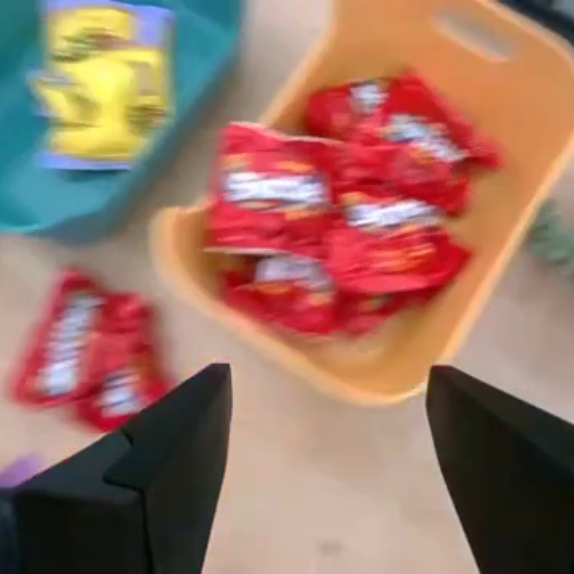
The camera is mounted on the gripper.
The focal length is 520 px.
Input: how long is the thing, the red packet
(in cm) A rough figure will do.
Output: 7 centimeters
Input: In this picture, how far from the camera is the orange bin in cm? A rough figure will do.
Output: 29 centimeters
